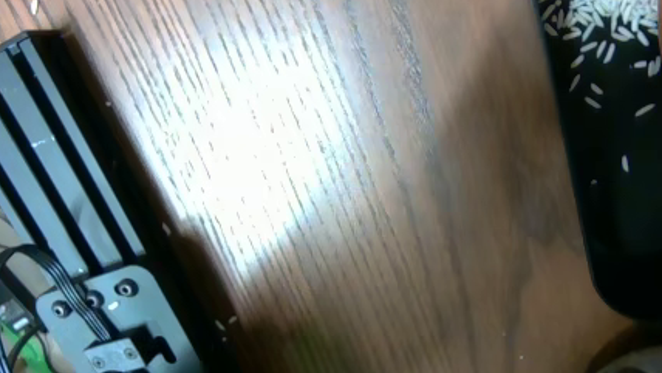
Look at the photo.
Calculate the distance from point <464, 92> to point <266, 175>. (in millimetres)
Approximately 95 mm
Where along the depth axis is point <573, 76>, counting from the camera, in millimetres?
Approximately 193 mm
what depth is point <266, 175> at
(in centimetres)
Approximately 23.5 cm
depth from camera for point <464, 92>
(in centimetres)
Approximately 20.6 cm
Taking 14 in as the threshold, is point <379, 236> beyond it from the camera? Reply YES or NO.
NO
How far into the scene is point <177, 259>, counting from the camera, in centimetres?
Approximately 25.3 cm
